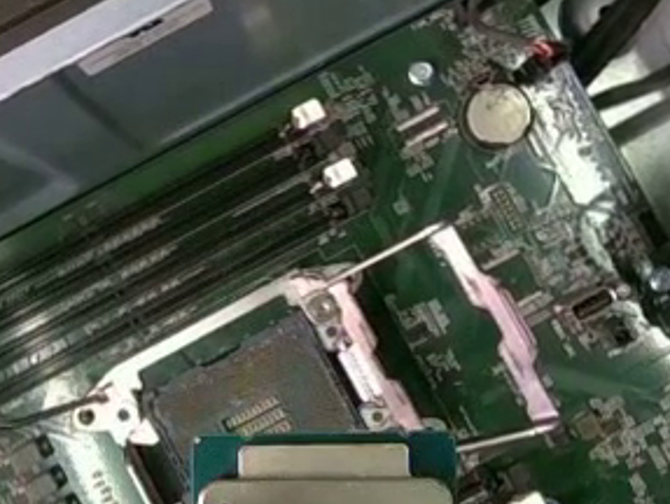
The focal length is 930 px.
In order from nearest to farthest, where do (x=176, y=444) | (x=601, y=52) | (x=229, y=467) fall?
(x=229, y=467) < (x=176, y=444) < (x=601, y=52)

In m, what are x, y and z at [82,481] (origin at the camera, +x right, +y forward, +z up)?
(-0.080, 0.289, -0.073)

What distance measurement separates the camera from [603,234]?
0.984ft

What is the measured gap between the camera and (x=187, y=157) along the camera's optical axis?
11.55 inches

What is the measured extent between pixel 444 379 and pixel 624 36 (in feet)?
0.424

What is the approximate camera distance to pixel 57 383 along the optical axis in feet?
0.953

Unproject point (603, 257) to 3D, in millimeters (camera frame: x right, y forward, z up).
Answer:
(85, 300, -2)

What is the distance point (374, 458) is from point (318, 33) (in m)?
0.136

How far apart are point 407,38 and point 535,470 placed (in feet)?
0.470

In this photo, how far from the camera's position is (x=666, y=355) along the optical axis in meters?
0.300

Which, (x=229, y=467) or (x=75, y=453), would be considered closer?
(x=229, y=467)

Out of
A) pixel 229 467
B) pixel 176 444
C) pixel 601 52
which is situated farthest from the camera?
pixel 601 52

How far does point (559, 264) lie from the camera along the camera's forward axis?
0.299 m

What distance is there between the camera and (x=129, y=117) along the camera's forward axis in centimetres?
24.0

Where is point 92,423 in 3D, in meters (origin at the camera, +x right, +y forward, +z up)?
(-0.077, 0.290, -0.054)

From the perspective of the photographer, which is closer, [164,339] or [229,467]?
[229,467]

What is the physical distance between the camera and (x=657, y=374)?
0.299m

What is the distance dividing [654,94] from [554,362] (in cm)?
9.8

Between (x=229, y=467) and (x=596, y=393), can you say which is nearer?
(x=229, y=467)

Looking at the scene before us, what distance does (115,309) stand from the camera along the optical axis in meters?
0.291

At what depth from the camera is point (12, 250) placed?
290 millimetres

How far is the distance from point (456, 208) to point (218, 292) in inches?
3.17
